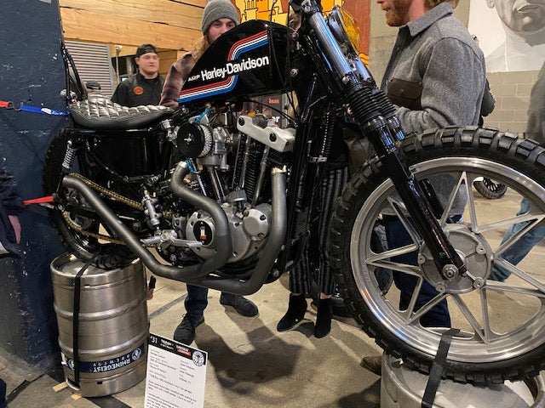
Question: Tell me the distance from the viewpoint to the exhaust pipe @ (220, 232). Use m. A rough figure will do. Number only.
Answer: 2.5

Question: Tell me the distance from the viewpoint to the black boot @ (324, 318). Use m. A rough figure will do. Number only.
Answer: 3.4

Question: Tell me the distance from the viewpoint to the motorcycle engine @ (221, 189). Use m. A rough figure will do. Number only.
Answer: 2.6

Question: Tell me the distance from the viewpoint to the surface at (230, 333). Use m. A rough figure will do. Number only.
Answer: 3.4

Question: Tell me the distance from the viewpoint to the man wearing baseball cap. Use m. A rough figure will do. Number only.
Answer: 4.8

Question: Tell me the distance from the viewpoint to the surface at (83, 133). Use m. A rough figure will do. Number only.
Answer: 2.9

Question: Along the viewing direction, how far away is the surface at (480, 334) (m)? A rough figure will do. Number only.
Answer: 2.3

